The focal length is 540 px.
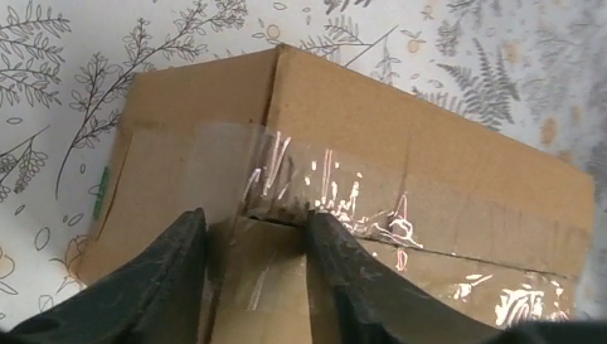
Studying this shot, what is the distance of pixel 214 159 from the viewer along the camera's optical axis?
0.16m

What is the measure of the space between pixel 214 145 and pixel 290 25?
14.8 cm

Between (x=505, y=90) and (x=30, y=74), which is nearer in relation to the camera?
(x=30, y=74)

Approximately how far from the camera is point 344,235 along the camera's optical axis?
12.2 cm

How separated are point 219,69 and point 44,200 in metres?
0.10

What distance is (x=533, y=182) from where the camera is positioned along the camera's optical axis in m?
0.22

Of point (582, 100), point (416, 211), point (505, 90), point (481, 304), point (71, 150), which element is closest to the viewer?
point (416, 211)

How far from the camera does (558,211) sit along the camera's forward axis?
23.4 centimetres

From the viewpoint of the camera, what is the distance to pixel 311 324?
0.14m

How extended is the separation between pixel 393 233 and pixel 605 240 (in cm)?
44.2

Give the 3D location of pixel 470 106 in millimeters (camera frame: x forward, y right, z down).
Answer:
(388, 117, -46)

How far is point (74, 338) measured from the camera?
0.207 ft

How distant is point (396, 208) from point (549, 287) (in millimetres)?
103

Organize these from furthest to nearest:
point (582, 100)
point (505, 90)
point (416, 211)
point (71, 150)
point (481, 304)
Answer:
point (582, 100) → point (505, 90) → point (71, 150) → point (481, 304) → point (416, 211)

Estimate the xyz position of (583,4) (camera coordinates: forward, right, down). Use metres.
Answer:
(0.471, 0.239, -0.143)

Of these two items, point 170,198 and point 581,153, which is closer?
point 170,198

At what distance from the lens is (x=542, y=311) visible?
23.0 centimetres

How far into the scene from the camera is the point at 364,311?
0.267 ft

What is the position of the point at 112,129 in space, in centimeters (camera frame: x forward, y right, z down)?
(23.4, -8.5, -1.9)

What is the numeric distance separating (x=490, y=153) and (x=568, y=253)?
7.4 cm

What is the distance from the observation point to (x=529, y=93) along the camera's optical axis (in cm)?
43.3

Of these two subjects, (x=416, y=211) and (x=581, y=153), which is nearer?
(x=416, y=211)

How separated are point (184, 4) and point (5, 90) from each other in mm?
89
